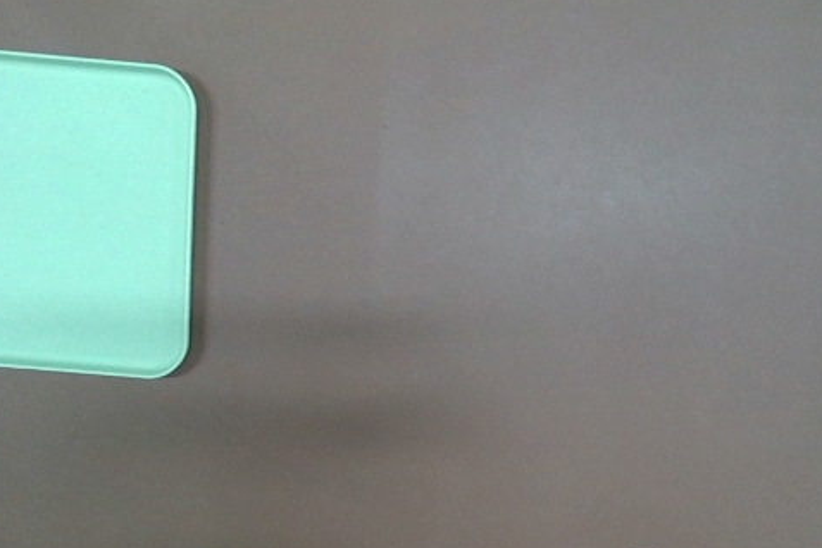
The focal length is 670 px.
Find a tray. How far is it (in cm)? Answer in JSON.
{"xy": [61, 157], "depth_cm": 56.1}
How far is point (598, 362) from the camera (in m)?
0.593
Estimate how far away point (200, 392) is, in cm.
59.3
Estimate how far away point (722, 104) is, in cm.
56.6
